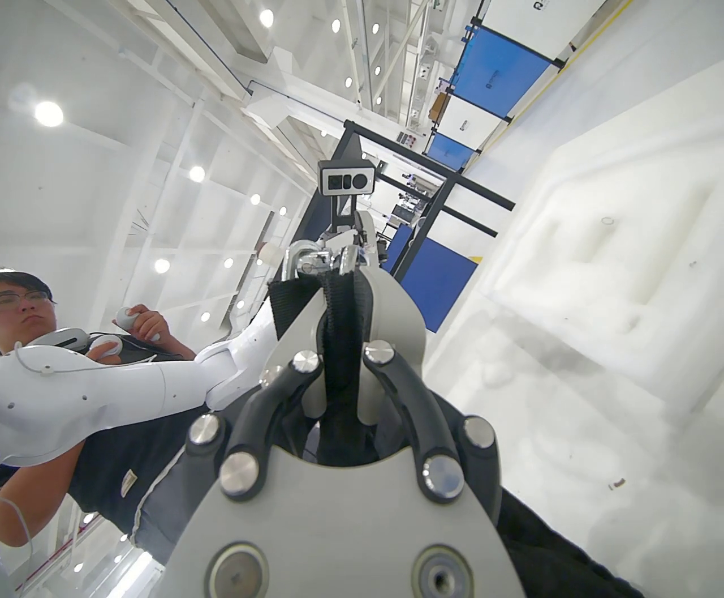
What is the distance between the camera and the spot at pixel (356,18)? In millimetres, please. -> 4001
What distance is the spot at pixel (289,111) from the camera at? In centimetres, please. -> 390.3
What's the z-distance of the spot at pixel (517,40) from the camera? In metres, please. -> 2.418
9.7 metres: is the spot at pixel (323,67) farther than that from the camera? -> No.
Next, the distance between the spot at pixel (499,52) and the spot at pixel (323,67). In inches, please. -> 121.4
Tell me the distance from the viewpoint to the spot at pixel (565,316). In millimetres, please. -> 243
